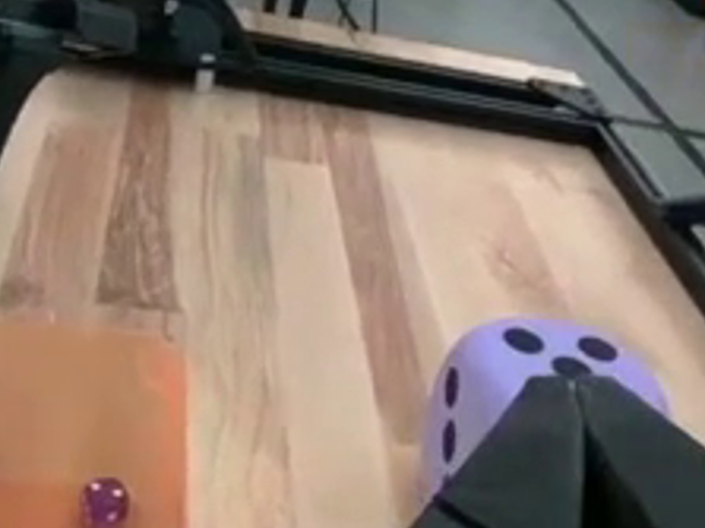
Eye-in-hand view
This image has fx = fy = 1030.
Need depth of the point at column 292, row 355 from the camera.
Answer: 508 mm
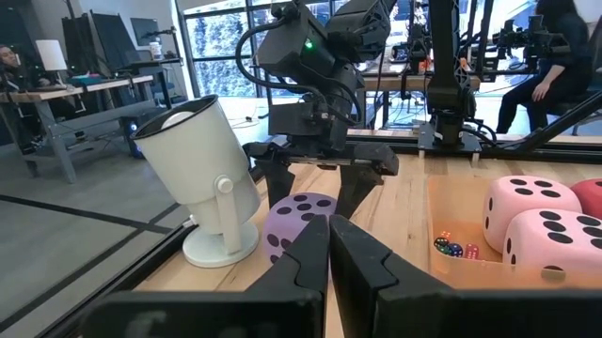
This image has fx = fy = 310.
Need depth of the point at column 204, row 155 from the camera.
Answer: 334 mm
